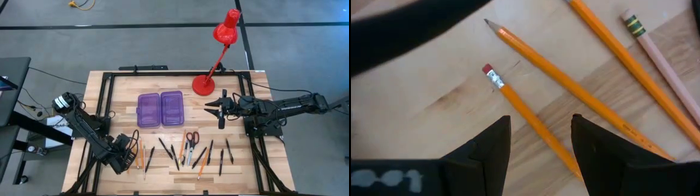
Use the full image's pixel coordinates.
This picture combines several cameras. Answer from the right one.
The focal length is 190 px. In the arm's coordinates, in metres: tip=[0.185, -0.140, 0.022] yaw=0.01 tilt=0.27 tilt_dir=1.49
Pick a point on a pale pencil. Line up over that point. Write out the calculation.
Pale pencil: pixel (667, 70)
Spot straight below the gripper: (537, 112)
Gap right in the image ≈ 0.096 m
Gap up in the image ≈ 0.031 m
Image right, in the arm's axes = (cos(yaw), sin(yaw)) = (cos(0.01), sin(0.01)) = (1.000, 0.010)
Image up, in the arm's axes = (-sin(yaw), cos(yaw)) = (-0.010, 1.000)
Move = gap right * image right + gap up * image up = 0.096 * (1.000, 0.010) + 0.031 * (-0.010, 1.000) = (0.096, 0.032) m
New position = tip + move = (0.185, -0.140) + (0.096, 0.032) = (0.281, -0.108) m
Length of the move = sqrt(0.096^2 + 0.032^2) = 0.101 m
Lined up before moving (within 0.02 m)? 0.101 >= 0.02, so no
